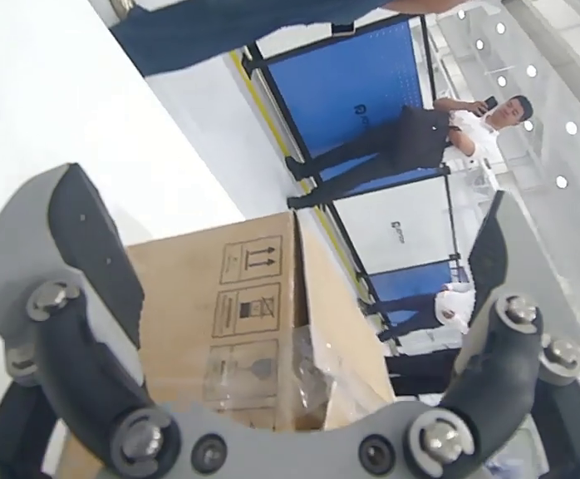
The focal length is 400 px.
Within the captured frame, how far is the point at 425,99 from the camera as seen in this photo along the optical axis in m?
2.58

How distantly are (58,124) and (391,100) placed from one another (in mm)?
2575

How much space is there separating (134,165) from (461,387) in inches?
14.89

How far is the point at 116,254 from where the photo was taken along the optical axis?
0.11m

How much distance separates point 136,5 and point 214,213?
1.36 m

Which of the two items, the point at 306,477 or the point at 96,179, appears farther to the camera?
the point at 96,179

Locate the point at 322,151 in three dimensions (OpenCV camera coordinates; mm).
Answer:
(249, -649, 2900)

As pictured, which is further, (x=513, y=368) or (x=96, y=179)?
(x=96, y=179)

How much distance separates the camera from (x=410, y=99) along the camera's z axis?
256.1 cm

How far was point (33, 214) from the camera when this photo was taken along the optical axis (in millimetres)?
88

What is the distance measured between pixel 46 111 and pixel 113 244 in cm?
25.8

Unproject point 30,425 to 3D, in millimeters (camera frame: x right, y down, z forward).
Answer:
(-48, 34, 77)

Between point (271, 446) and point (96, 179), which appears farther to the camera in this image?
point (96, 179)

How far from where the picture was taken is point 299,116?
269.0 cm

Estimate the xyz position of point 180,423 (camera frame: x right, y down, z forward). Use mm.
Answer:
(-17, 29, 67)

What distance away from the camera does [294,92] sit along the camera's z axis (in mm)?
2560

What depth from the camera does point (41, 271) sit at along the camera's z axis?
81 mm

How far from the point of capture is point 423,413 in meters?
0.07

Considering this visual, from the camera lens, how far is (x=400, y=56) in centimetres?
235.7

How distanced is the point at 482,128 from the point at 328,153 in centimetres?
102.3

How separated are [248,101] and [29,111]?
229.2cm
